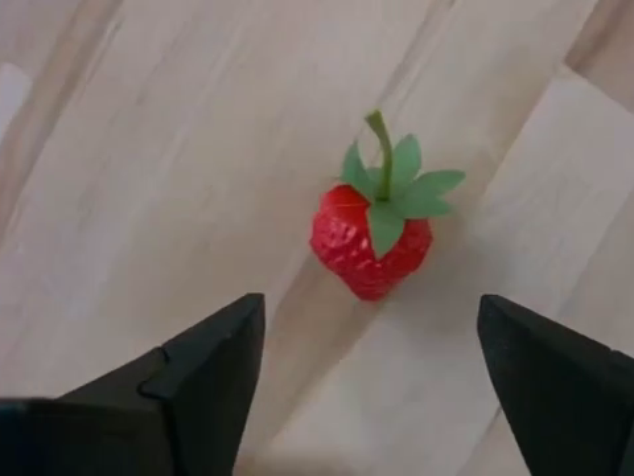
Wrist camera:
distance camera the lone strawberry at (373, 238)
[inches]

3.8 inches.

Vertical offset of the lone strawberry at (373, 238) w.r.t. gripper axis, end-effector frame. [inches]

Up 0.9 inches.

